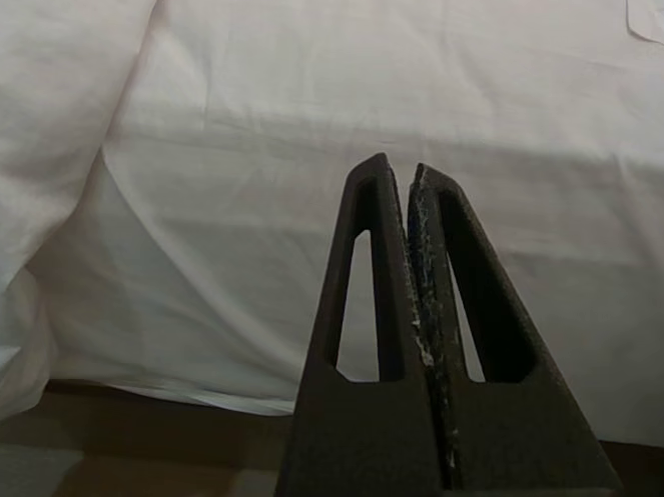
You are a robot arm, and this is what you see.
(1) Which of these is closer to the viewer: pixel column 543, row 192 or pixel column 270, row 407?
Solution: pixel column 543, row 192
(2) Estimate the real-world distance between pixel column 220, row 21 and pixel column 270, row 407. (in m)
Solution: 0.259
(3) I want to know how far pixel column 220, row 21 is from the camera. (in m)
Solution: 0.350
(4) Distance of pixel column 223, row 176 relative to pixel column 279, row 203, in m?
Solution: 0.033
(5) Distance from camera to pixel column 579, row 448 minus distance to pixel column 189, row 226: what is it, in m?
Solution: -0.285
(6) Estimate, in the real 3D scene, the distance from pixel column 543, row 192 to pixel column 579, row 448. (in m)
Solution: 0.265
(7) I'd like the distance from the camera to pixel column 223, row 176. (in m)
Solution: 0.341
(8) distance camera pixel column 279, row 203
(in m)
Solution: 0.344
